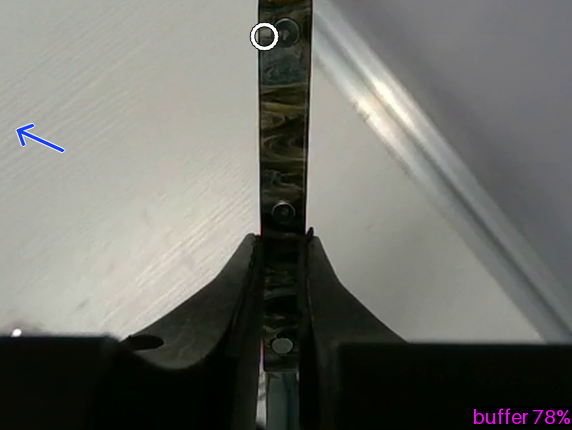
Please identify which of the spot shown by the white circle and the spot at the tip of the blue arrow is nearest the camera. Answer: spot shown by the white circle
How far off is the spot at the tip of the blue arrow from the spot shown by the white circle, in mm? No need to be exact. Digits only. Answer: 326
